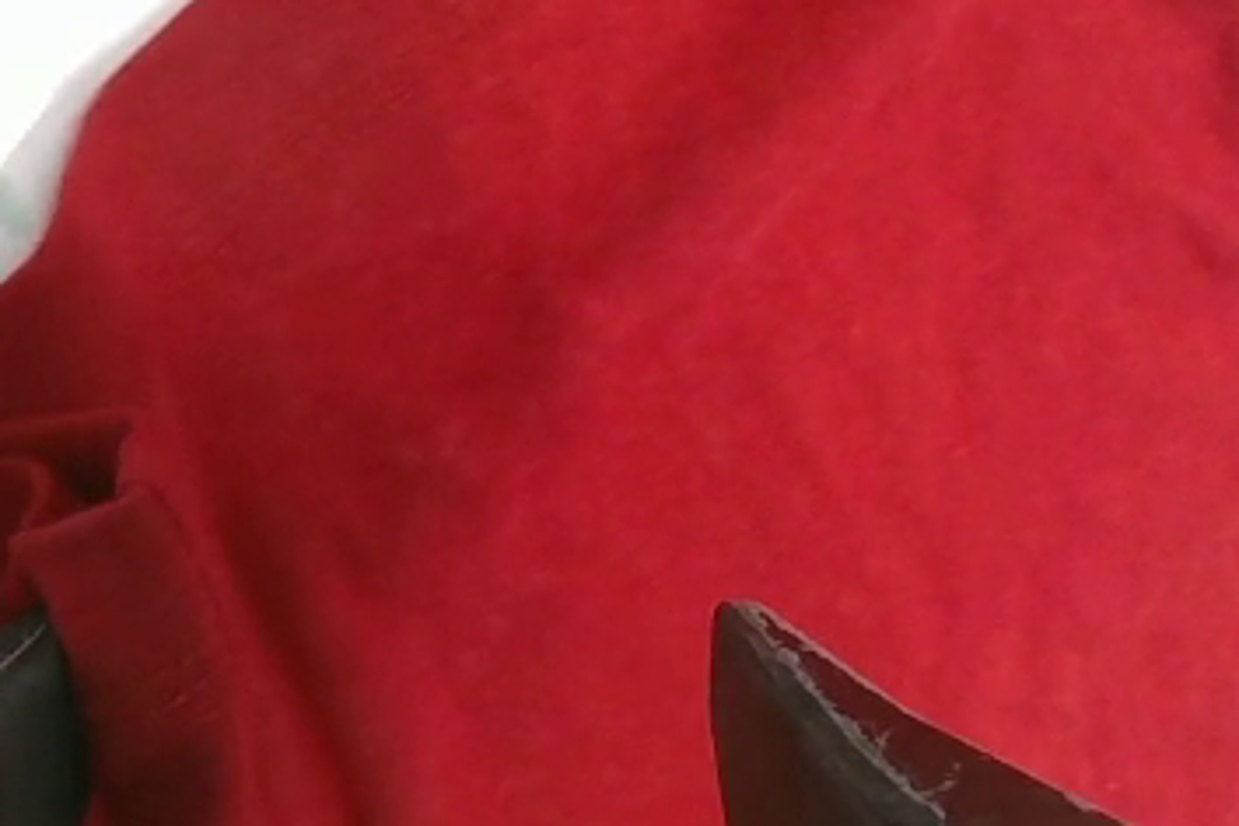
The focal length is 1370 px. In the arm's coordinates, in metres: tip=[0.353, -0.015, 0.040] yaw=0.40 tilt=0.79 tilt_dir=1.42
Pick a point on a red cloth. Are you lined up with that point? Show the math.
Red cloth: pixel (747, 173)
Where the gripper would land, going straight down: (304, 565)
Error right in the picture ≈ 0.067 m
Error up in the picture ≈ 0.049 m
Picture right, in the arm's axes = (cos(yaw), sin(yaw)) = (cos(0.40), sin(0.40)) = (0.921, 0.389)
Picture up, in the arm's axes = (-sin(yaw), cos(yaw)) = (-0.389, 0.921)
Move = error right * picture right + error up * picture up = 0.067 * (0.921, 0.389) + 0.049 * (-0.389, 0.921) = (0.043, 0.071) m
Target = tip + move = (0.353, -0.015) + (0.043, 0.071) = (0.396, 0.056) m
Length of the move = sqrt(0.043^2 + 0.071^2) = 0.083 m
Lined up (within 0.02 m)? 0.083 >= 0.02, so no
